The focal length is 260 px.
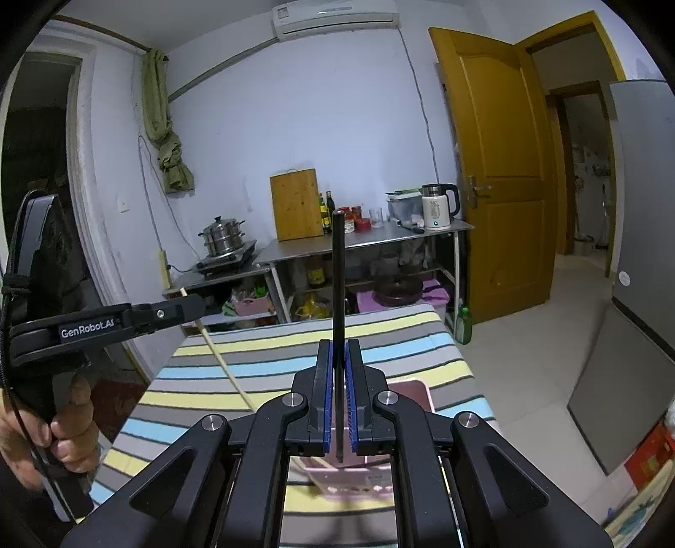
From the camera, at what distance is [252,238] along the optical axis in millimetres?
1755

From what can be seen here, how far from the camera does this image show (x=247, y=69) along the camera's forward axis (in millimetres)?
1281

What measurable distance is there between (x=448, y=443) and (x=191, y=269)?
1.936 m

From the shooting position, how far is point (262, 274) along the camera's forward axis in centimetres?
143.3

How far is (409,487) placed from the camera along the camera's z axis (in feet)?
0.149

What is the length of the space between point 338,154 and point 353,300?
984 mm

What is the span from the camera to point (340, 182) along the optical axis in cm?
161.0

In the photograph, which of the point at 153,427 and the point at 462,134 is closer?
the point at 153,427

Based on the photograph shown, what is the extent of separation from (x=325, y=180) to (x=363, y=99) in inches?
25.07

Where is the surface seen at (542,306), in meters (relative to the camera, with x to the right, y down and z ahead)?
(1.628, 0.183, 1.556)

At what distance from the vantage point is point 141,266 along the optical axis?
3.924ft

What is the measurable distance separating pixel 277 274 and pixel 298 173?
680mm

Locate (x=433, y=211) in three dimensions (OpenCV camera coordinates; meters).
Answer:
(0.510, -0.372, 1.238)

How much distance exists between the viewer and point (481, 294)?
4.975 feet

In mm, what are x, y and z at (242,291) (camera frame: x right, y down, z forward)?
(-541, 49, 1452)

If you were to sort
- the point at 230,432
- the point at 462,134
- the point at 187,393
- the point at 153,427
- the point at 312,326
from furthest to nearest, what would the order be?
the point at 462,134 → the point at 312,326 → the point at 187,393 → the point at 153,427 → the point at 230,432

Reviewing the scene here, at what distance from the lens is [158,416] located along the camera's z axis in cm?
42.9

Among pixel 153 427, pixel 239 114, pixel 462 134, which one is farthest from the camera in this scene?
pixel 239 114

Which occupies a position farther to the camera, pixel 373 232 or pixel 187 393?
pixel 373 232

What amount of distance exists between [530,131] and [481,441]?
6.234ft

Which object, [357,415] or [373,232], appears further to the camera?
[373,232]

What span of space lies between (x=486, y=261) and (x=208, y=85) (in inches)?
89.65

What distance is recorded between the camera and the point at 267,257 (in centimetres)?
139.2
